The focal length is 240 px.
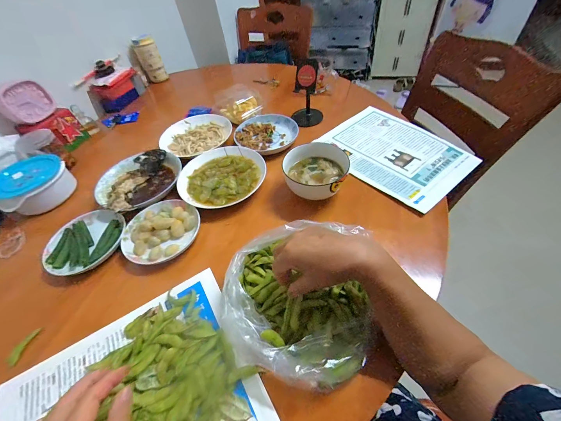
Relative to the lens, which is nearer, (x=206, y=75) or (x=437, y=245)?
(x=437, y=245)

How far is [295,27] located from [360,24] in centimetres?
128.6

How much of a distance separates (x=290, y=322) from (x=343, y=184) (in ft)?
1.099

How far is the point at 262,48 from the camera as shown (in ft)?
4.503

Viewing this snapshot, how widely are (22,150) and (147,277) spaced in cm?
58.1

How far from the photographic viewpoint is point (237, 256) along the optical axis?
1.296ft

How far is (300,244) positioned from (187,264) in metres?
0.274

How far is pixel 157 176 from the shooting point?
0.620 metres

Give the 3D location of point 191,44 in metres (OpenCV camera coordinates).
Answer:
(-0.477, -0.893, 1.313)

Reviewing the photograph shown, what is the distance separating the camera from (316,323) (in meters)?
0.344

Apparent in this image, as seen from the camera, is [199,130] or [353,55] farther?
[353,55]

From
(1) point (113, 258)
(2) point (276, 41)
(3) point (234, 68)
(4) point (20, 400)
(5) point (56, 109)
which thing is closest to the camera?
(4) point (20, 400)

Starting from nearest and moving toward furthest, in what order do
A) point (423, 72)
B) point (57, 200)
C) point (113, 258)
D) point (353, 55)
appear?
1. point (113, 258)
2. point (57, 200)
3. point (423, 72)
4. point (353, 55)

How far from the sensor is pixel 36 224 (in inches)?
23.11

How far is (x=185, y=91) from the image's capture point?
3.509ft

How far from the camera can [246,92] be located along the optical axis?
3.140ft

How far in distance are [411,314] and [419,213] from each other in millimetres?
257

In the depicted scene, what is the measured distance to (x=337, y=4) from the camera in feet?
6.935

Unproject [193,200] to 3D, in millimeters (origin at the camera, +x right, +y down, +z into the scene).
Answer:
(-194, -22, 540)

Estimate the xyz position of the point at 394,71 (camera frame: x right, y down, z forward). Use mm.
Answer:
(1111, -1355, 2378)

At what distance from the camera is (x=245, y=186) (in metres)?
0.553

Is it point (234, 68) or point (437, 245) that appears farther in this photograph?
point (234, 68)

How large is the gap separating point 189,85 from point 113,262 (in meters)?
0.904
